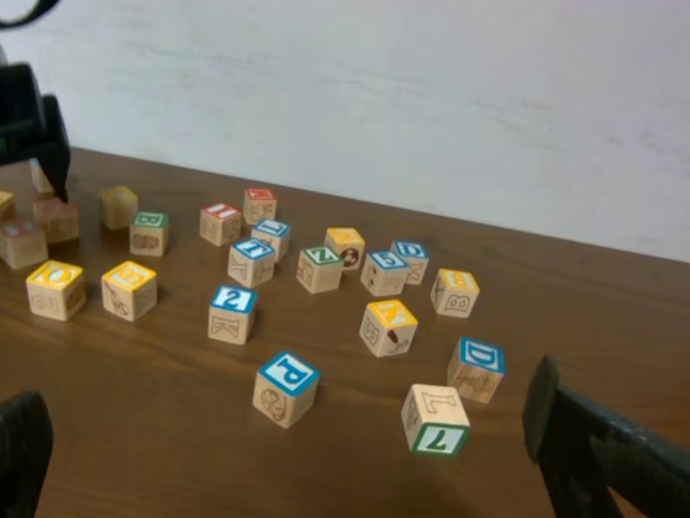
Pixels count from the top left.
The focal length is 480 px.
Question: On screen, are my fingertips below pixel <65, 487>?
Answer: No.

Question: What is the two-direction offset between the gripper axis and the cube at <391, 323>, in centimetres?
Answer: Move the gripper 8.0 centimetres right and 12.1 centimetres down.

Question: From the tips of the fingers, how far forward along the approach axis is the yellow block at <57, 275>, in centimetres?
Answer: The yellow block at <57, 275> is 24.0 centimetres ahead.

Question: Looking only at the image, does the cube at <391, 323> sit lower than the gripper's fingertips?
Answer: No.

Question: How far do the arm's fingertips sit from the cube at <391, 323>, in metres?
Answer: Around 0.278 metres, I'd say.

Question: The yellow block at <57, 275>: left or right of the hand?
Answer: Left for the yellow block at <57, 275>.

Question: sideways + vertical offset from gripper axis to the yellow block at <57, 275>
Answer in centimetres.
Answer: Shift 16.9 centimetres left and 8.3 centimetres down.

